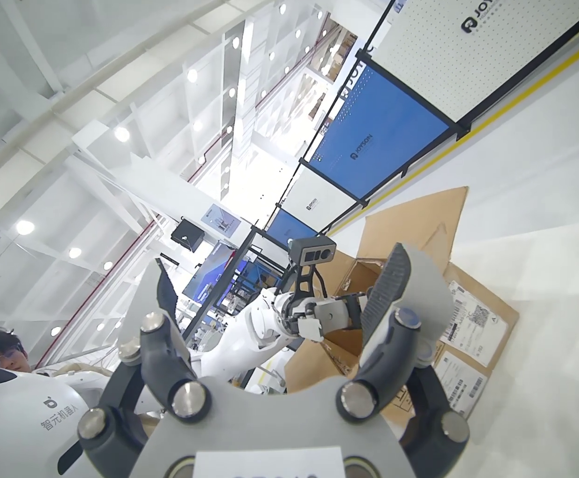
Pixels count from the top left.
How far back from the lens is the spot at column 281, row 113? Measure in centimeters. About 678.9 cm
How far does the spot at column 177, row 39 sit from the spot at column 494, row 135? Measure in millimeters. About 6140 mm
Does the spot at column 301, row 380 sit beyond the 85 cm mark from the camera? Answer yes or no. No
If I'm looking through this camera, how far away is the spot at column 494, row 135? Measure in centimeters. About 162.4 cm
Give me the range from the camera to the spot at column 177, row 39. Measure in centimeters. About 457.2 cm
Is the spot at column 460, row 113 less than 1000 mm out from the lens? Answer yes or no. No
